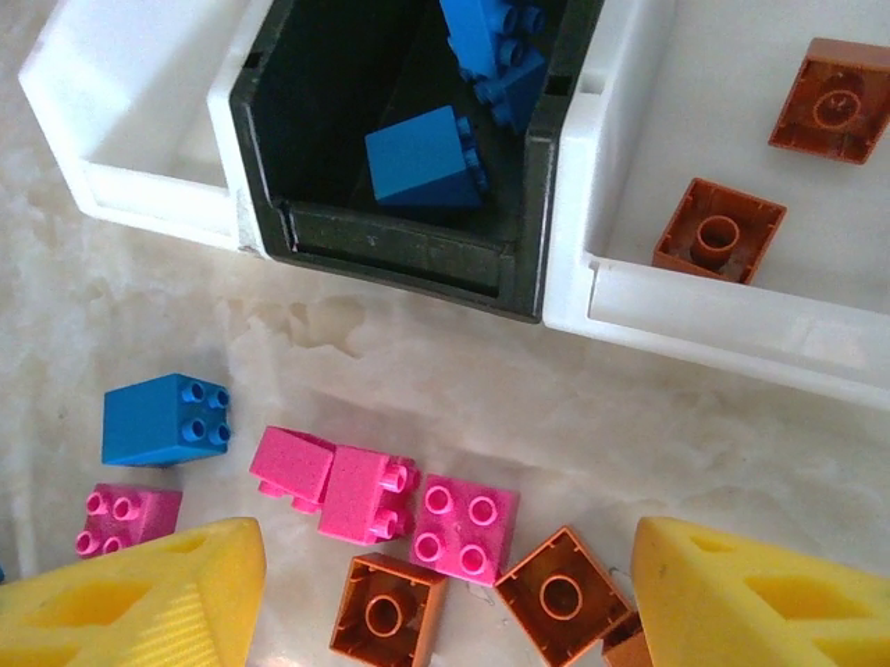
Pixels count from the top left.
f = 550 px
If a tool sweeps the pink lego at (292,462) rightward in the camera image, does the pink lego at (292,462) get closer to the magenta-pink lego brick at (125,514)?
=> no
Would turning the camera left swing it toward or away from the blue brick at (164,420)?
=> toward
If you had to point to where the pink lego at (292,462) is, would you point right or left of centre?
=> left
